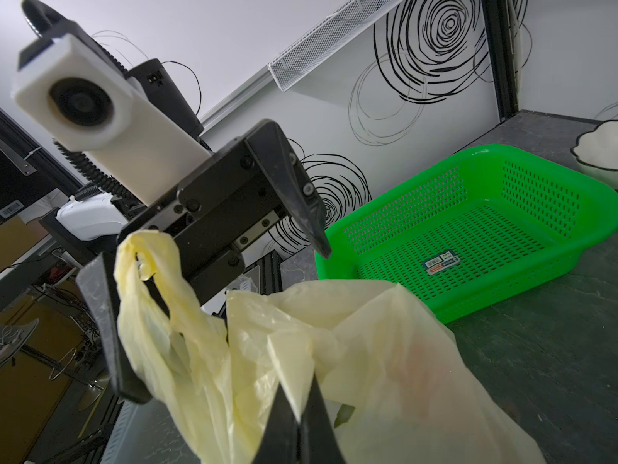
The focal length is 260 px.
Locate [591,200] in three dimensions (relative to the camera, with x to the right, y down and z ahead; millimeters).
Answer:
(338, -35, 325)

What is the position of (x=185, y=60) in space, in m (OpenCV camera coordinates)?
(-0.265, -0.342, 0.540)

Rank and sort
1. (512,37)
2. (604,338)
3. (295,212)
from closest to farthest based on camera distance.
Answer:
(295,212)
(604,338)
(512,37)

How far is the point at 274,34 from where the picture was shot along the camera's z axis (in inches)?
21.46

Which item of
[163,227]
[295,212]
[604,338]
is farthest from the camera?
[604,338]

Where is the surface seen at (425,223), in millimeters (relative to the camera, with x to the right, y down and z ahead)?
(238, -16, 544)

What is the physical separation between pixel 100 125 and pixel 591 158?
2.153 feet

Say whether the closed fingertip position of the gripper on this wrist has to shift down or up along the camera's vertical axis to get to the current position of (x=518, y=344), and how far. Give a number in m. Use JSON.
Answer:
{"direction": "down", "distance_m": 0.082}

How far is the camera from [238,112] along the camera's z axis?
0.607 metres

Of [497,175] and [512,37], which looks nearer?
[497,175]

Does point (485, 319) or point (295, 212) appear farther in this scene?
point (485, 319)

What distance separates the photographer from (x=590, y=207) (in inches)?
12.91

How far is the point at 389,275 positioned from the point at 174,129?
0.454 metres

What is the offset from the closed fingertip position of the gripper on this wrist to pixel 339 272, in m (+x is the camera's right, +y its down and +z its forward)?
(0.063, 0.026, 0.430)

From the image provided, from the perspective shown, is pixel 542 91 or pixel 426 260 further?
pixel 542 91

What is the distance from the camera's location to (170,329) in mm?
100

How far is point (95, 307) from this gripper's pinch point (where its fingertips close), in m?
0.099

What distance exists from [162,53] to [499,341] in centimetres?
75.9

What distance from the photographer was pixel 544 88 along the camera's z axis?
0.610m

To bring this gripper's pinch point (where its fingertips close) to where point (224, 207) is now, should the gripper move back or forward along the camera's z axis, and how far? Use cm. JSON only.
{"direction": "forward", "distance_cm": 6.7}

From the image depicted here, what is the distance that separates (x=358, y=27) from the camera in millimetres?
512

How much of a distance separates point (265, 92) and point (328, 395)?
63.2 cm

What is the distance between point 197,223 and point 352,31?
1.738ft

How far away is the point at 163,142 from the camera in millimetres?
139

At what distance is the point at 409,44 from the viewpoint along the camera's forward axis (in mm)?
608

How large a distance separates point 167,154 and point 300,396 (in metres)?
0.134

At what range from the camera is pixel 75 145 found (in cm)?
11.5
